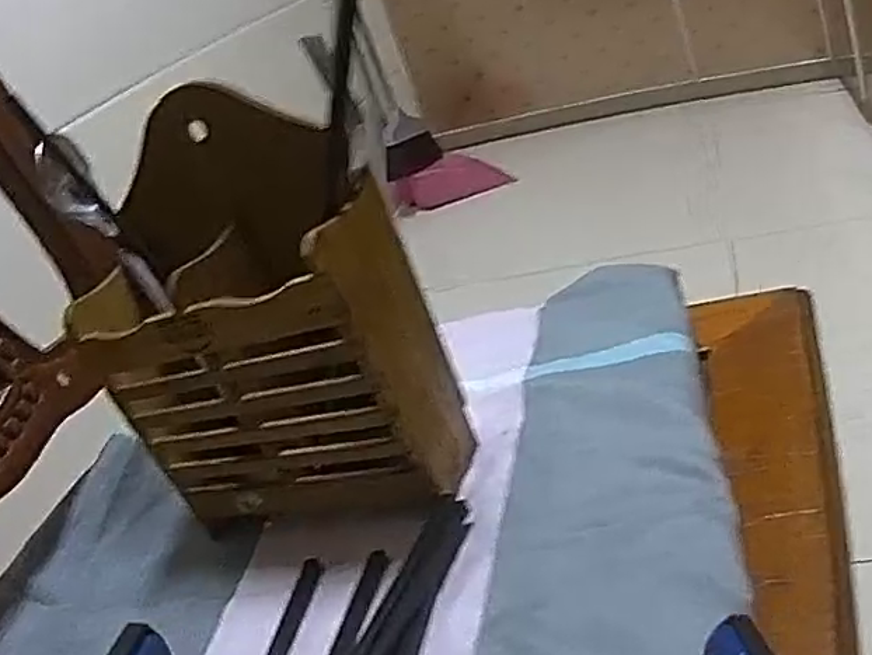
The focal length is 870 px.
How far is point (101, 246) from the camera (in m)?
0.512
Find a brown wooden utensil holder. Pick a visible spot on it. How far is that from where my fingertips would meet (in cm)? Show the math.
Where the fingertips would meet: pixel (454, 648), depth ≈ 12.9 cm
Brown wooden utensil holder: pixel (297, 382), depth ≈ 34.4 cm
Forward = object depth − fingertip depth = 34.4 − 12.9 = 21.5 cm
Right of the fingertips ≈ -6.1 cm
Down from the fingertips ≈ -4.8 cm
Distance = √(forward² + right² + down²) = √(21.5² + (-6.1)² + (-4.8)²) = 22.9 cm
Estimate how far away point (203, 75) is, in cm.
137.1
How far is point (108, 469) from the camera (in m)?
0.481
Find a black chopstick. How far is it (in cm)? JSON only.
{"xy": [313, 572], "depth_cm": 36.9}
